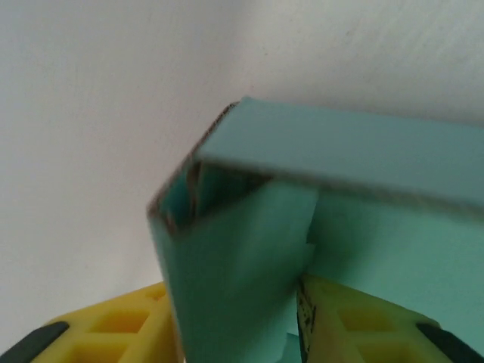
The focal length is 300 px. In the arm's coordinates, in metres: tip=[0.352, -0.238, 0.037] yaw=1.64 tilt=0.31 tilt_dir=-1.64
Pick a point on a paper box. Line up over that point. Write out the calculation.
Paper box: at (364, 200)
Spot straight below the gripper: (245, 291)
Offset right in the picture ≈ 0.032 m
Offset up in the picture ≈ 0.028 m
Picture right, in the arm's axes = (cos(yaw), sin(yaw)) = (cos(1.64), sin(1.64)) = (-0.069, 0.998)
Picture up, in the arm's axes = (-sin(yaw), cos(yaw)) = (-0.998, -0.069)
Move = offset right × picture right + offset up × picture up = 0.032 × (-0.069, 0.998) + 0.028 × (-0.998, -0.069) = (-0.030, 0.030) m
New position = tip + move = (0.352, -0.238) + (-0.030, 0.030) = (0.322, -0.208) m
Length of the move = √((-0.030)² + 0.030²) = 0.042 m
Lined up to begin with (within 0.02 m)? 0.042 ≥ 0.02, so no
